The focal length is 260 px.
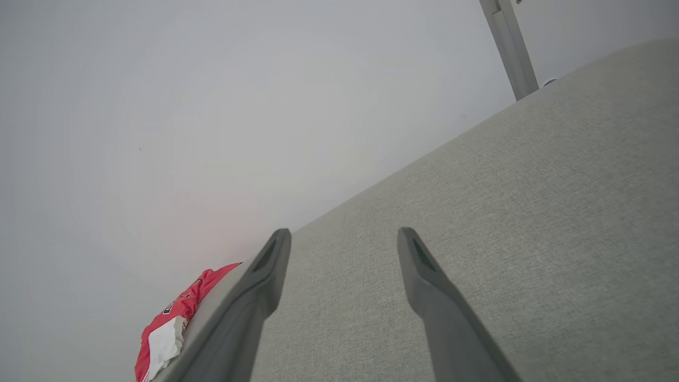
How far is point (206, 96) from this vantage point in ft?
1.832

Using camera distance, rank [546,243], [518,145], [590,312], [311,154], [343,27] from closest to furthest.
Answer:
[590,312] → [546,243] → [518,145] → [343,27] → [311,154]

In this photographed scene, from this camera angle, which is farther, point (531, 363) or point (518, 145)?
point (518, 145)

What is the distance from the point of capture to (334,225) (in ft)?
1.419

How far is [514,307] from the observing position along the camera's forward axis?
18.0cm

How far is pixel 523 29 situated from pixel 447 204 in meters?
0.447

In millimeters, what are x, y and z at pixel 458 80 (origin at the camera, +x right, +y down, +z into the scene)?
(251, -227, 540)

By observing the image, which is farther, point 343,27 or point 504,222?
point 343,27

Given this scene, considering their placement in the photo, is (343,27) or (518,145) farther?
(343,27)

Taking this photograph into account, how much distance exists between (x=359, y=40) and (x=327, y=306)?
1.557 ft

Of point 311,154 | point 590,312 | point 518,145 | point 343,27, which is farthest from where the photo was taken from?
point 311,154

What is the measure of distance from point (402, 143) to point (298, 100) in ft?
0.832

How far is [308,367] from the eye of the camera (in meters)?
0.254

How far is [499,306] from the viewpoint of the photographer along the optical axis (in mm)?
186

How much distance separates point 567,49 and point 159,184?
966mm

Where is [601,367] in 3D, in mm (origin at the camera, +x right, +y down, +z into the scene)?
(144, 97, 132)

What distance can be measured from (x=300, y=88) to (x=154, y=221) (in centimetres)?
55.0

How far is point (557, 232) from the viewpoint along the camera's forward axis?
195mm

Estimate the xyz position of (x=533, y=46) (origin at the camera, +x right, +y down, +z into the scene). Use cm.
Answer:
(38.8, -28.2, 50.1)

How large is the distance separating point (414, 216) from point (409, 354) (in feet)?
0.494

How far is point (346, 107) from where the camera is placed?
57.1 cm

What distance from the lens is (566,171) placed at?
0.226m

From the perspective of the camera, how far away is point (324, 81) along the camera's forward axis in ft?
1.787
